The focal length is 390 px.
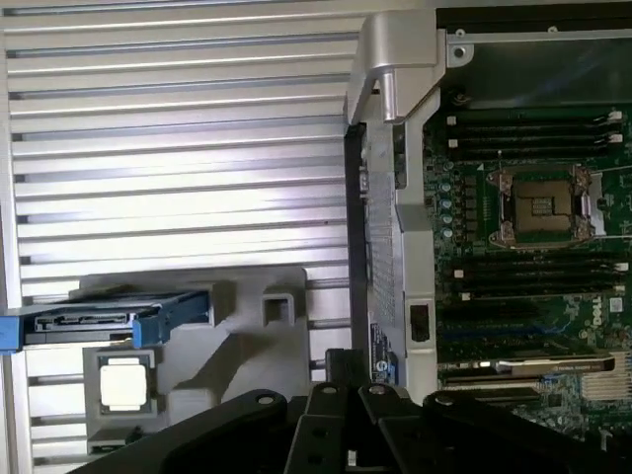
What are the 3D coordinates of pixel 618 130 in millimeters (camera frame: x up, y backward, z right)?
(99, -343, 271)

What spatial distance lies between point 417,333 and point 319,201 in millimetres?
193

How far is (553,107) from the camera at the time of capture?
0.352 m

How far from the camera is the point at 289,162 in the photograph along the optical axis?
0.371 meters

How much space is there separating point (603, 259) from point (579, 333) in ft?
0.238

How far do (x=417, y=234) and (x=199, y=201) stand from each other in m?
0.237

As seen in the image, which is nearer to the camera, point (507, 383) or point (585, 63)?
point (585, 63)

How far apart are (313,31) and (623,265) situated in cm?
35.8

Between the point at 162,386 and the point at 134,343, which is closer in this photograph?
the point at 134,343

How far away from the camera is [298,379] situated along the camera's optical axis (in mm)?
371

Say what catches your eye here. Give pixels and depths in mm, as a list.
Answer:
- disk (104, 319): 225 mm

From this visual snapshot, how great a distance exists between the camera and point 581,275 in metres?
0.352

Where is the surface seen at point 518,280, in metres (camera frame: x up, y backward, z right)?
(-0.036, -0.352, 0.186)

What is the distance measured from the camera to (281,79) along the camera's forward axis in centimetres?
37.0

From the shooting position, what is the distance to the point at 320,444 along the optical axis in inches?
3.11

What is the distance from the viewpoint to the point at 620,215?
14.16 inches

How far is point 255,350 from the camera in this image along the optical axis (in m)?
0.370

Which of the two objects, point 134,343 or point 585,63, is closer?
point 134,343
